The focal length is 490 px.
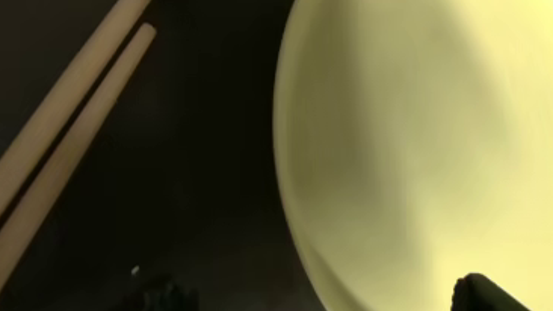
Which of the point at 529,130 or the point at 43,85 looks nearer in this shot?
the point at 43,85

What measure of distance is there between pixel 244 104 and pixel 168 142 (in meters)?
0.026

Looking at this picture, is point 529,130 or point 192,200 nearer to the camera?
point 192,200

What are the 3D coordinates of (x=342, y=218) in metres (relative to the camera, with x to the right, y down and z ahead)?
(0.022, 0.020, 0.159)

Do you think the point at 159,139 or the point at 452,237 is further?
the point at 452,237

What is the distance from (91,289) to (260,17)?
92 millimetres

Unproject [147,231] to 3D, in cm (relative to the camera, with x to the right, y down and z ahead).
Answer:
(-3.5, 2.1, 13.8)

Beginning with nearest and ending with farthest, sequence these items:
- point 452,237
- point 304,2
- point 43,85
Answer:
1. point 43,85
2. point 304,2
3. point 452,237

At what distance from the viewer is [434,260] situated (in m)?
0.172

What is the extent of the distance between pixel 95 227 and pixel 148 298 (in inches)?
2.26

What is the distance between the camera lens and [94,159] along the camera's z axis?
13.4 centimetres

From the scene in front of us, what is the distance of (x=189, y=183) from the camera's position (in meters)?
0.143

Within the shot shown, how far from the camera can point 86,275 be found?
5.17 inches

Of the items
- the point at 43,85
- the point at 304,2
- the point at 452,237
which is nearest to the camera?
the point at 43,85

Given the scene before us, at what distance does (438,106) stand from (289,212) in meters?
0.076

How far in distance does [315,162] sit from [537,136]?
0.105 m

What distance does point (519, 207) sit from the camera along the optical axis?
7.47 inches

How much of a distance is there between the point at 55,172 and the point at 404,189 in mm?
109

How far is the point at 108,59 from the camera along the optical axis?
0.449 feet

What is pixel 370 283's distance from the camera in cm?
16.1

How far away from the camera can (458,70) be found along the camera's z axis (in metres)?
0.184

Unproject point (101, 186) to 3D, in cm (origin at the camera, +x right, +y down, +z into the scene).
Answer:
(-4.6, 0.8, 13.4)

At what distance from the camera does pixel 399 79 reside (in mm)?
173
